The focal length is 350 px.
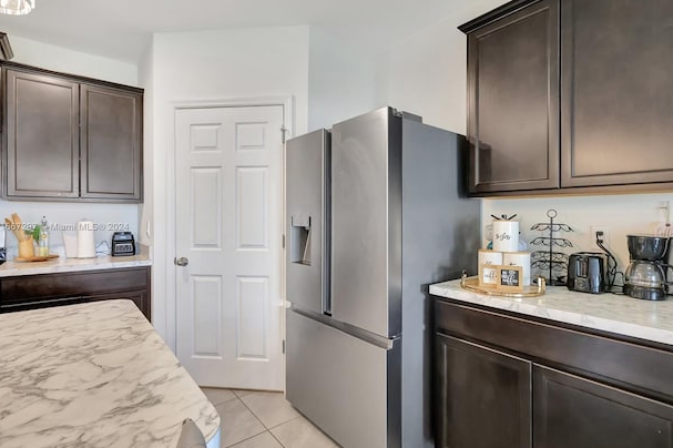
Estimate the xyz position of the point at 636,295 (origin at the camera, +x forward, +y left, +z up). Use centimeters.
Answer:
(153, -132, -31)

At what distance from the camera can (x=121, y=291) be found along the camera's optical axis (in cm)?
270

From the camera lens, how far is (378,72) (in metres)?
3.08

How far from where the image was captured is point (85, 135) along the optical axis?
2899 mm

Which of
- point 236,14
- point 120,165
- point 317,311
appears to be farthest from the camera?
point 120,165

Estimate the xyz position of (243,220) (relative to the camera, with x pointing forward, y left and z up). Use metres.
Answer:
(2.68, 0.70, 0.03)

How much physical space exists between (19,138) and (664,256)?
400cm

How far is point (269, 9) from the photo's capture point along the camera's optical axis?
95.0 inches

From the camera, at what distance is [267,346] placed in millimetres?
2645

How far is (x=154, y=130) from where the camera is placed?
272cm

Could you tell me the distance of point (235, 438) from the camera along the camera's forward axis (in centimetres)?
207

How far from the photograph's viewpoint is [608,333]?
1.26 metres

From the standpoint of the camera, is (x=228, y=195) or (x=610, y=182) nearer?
(x=610, y=182)

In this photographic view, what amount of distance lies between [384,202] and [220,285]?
1603 millimetres

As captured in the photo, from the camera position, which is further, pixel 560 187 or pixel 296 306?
pixel 296 306

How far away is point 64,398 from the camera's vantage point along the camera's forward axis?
74 cm

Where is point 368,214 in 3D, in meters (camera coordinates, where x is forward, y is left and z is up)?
(1.75, -0.16, 0.05)

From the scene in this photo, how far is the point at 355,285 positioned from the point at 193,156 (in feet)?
5.55

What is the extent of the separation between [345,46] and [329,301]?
6.84ft

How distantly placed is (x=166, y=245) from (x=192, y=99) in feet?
3.68

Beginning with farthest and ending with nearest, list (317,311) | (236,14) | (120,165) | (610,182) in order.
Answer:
(120,165), (236,14), (317,311), (610,182)

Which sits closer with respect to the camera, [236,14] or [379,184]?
[379,184]

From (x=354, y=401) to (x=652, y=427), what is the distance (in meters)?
1.20
